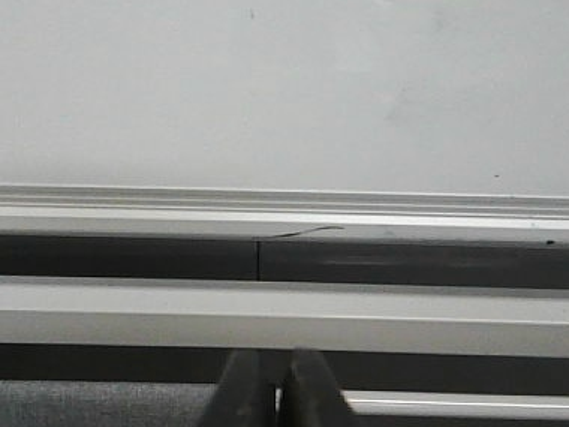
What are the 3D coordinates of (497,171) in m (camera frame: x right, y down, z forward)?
(0.074, -0.015, 0.257)

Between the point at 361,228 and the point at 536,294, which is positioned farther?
the point at 536,294

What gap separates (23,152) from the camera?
0.835ft

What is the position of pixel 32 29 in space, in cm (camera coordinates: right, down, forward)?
(-7.8, -5.7, 22.8)

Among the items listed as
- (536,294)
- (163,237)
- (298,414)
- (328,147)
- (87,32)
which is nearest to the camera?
(298,414)

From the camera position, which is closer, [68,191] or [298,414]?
[298,414]

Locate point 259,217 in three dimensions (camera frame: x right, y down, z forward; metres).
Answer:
(-0.009, 0.002, 0.267)

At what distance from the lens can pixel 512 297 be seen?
0.973 feet

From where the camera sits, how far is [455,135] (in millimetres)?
248

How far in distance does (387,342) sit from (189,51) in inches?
5.70

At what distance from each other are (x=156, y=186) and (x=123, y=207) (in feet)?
0.052

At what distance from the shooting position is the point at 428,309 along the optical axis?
29.5 cm

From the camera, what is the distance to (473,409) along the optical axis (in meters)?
0.334

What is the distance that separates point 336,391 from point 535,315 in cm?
21.8

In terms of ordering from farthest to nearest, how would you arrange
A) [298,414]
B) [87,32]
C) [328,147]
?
[328,147]
[87,32]
[298,414]

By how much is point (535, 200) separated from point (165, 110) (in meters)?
0.133

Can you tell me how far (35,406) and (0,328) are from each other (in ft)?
0.176

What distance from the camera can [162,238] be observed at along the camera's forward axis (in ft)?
0.899

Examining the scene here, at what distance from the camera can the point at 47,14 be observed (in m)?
0.225

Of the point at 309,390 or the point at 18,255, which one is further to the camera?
the point at 18,255

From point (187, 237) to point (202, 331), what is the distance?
0.152 ft

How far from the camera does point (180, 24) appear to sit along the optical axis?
22.6 cm

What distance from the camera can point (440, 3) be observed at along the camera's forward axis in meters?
0.221
